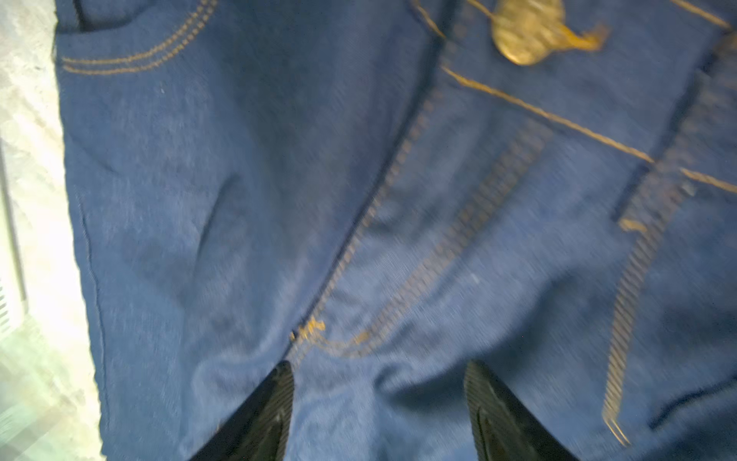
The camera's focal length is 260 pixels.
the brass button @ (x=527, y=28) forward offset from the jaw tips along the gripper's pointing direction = 49 millimeters
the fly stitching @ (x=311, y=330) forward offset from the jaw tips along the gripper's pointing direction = 63 millimeters
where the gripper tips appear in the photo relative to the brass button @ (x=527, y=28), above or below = below
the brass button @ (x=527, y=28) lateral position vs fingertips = right 54 millimeters
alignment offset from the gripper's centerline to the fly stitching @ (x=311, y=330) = left 41 millimeters, then down 45 millimeters
